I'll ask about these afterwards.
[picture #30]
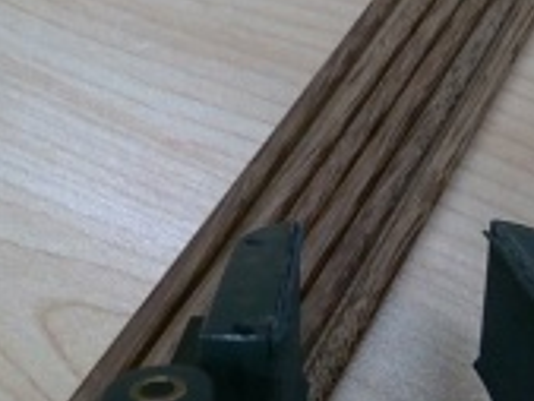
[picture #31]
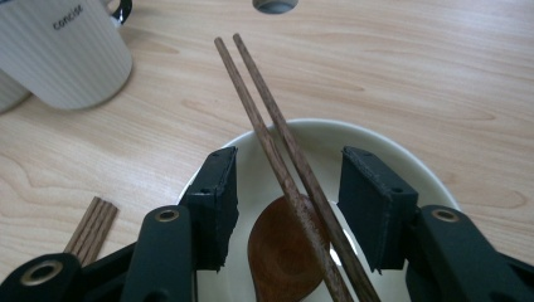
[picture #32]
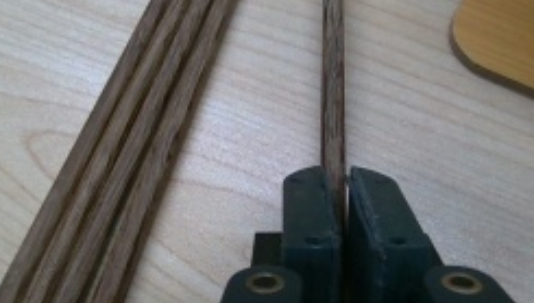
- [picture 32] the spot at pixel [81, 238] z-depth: 4.7 inches
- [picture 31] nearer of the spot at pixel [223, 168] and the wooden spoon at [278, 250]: the spot at pixel [223, 168]
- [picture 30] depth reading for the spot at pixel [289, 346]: 3.1 inches
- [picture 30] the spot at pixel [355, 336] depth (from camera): 4.9 inches
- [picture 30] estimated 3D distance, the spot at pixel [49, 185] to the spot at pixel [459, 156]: 3.4 inches
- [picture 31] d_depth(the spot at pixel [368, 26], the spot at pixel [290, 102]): 1.5 inches
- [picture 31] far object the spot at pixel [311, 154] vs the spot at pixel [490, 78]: the spot at pixel [490, 78]
